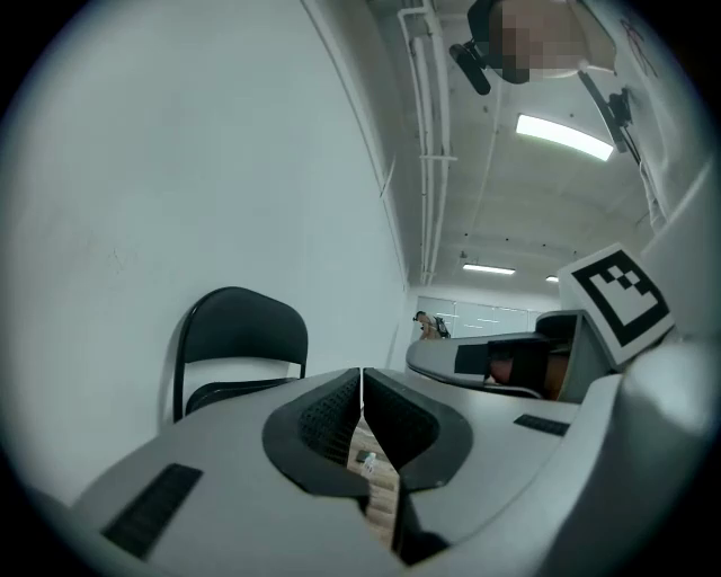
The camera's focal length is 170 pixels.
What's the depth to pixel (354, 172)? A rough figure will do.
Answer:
Maybe 35 inches.
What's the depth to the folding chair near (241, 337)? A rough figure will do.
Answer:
Maybe 16 inches.
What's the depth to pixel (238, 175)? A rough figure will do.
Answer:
Maybe 14 inches.
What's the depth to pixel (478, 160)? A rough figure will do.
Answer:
Maybe 73 inches.
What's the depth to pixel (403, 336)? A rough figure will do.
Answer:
Maybe 158 inches.
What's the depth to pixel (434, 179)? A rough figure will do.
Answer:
Maybe 62 inches.
